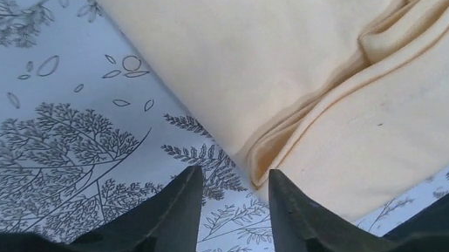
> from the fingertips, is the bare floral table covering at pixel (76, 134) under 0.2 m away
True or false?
True.
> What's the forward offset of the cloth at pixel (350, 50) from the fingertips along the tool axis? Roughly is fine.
6 cm.
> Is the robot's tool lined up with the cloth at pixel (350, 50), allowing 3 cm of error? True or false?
False.
